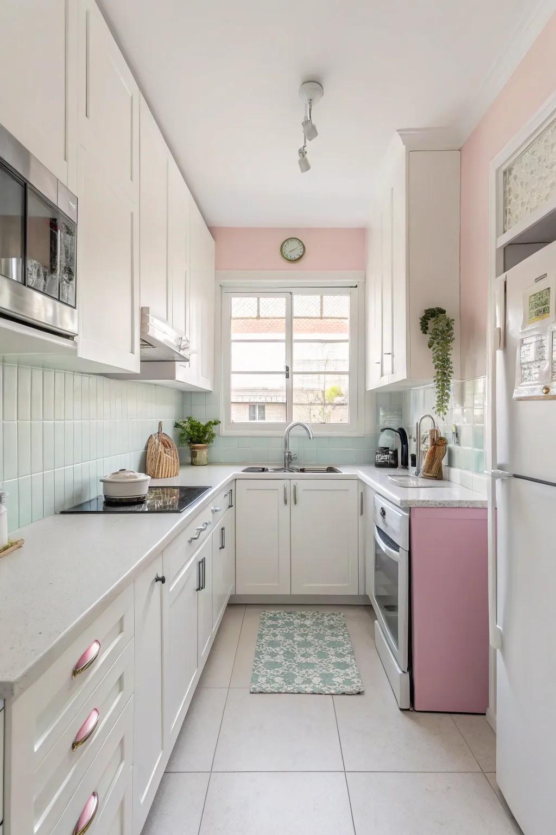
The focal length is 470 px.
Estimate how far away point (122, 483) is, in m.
1.895
